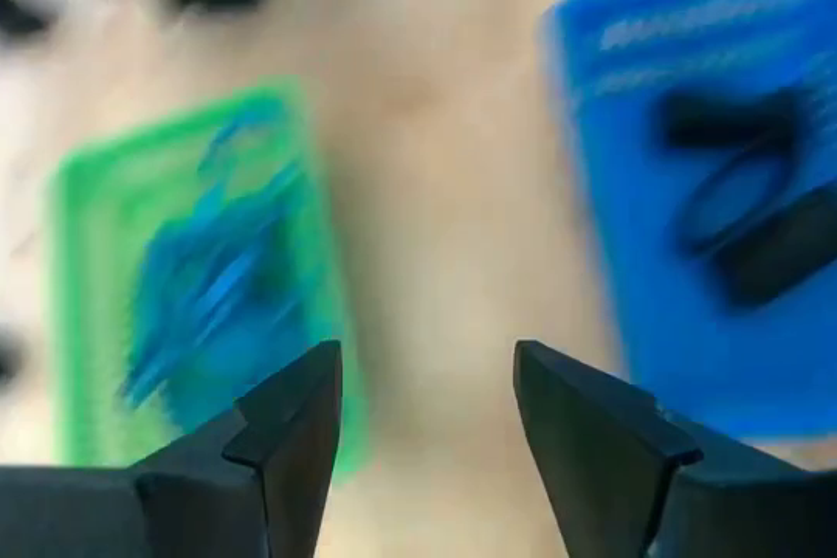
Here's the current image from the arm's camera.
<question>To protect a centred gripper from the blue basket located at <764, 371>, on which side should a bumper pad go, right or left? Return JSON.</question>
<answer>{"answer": "right"}</answer>
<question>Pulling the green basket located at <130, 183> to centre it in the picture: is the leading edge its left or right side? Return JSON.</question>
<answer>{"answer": "right"}</answer>
